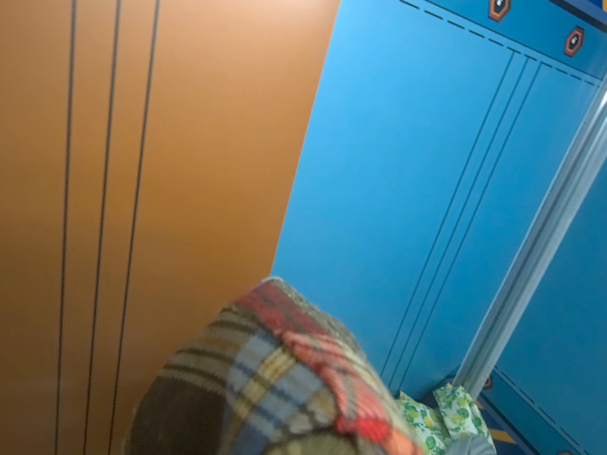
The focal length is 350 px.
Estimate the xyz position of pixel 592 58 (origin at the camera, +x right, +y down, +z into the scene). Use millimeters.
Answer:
(511, -283, 634)

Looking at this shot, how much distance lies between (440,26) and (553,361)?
683mm

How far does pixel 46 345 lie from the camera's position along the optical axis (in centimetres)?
45.0

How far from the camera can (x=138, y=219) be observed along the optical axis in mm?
427

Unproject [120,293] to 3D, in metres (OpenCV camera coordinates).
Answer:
(-0.245, 0.081, 0.461)

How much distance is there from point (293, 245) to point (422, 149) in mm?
252

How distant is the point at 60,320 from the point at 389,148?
50.5 centimetres

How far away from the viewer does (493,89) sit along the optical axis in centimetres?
57.3

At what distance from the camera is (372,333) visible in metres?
0.727

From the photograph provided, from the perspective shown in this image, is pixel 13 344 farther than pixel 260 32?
Yes

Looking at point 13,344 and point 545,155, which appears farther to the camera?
point 545,155

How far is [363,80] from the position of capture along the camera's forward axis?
1.540 ft

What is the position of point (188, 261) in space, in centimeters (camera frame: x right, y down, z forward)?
(-16.2, 4.3, 48.3)

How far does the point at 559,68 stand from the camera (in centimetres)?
61.3

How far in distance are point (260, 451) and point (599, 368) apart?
884mm

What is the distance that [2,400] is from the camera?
1.505 feet

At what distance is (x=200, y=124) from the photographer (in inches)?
16.05

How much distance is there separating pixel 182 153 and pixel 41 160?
145 millimetres

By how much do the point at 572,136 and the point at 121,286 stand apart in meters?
0.848

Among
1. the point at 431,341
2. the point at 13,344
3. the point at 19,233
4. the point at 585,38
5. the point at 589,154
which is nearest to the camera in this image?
the point at 19,233

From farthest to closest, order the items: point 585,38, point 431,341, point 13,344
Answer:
point 431,341, point 585,38, point 13,344

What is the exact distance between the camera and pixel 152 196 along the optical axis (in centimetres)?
42.2
